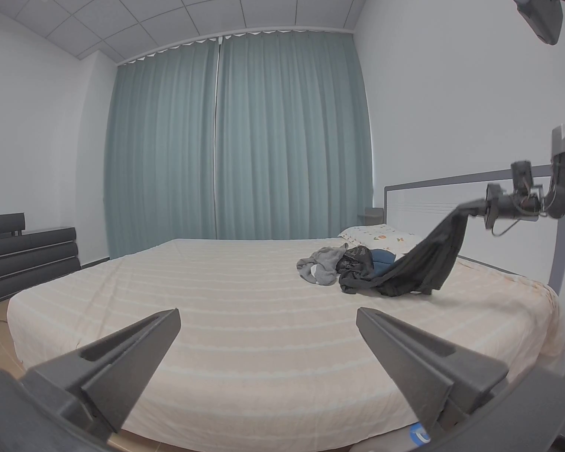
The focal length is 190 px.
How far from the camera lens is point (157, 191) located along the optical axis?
1.934 meters

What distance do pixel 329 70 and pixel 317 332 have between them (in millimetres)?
2491

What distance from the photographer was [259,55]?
1762 millimetres

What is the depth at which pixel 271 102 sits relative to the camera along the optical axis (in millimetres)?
1840

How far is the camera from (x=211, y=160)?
190.4 cm

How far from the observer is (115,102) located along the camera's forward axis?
176.4cm

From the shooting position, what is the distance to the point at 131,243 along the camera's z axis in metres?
2.003

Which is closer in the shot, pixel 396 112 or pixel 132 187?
pixel 396 112

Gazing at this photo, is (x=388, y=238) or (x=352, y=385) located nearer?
(x=352, y=385)

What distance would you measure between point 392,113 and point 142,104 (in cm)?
283.2

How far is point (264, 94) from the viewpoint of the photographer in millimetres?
1826

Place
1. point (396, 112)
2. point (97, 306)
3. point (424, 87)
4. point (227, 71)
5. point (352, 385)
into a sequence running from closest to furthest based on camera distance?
point (352, 385) → point (97, 306) → point (424, 87) → point (396, 112) → point (227, 71)

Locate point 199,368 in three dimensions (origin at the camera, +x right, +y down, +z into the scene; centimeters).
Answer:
(-15.9, 28.5, 30.9)

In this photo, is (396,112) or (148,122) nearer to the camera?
(396,112)

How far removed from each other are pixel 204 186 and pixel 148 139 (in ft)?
3.206

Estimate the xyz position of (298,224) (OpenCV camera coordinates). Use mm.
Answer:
(164, -17, 2004)

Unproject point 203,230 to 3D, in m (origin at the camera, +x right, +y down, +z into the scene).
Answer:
(-0.853, 0.050, 1.992)

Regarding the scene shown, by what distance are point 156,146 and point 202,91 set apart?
83.1cm

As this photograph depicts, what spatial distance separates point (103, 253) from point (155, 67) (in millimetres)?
2595

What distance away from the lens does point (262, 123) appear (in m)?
1.867

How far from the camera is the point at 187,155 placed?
1890mm

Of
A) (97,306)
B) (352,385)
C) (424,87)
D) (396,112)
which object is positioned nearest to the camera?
(352,385)

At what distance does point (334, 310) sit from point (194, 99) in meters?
2.416
